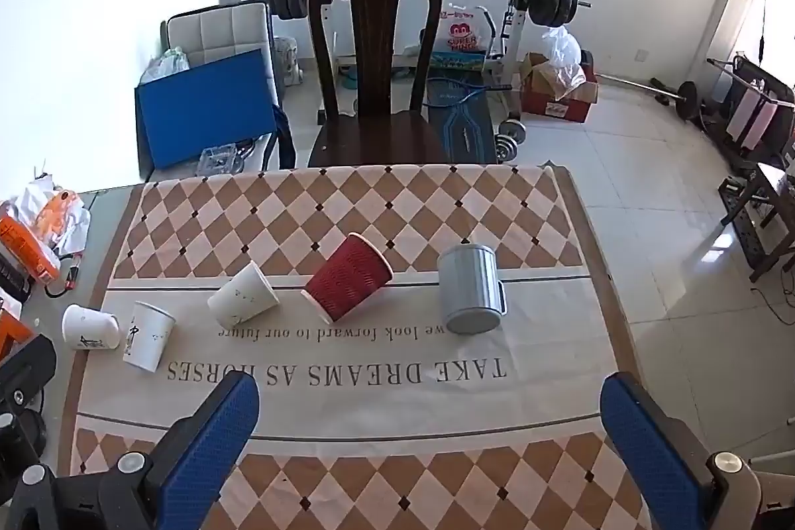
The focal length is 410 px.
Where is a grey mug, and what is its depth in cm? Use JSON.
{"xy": [471, 290], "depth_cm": 54.2}
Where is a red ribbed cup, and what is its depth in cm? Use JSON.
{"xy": [348, 275], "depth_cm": 55.1}
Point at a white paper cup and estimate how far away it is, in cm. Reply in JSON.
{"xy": [92, 328], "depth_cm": 47.3}
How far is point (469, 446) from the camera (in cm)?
49.2
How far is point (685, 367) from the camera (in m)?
1.36
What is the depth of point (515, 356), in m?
0.57
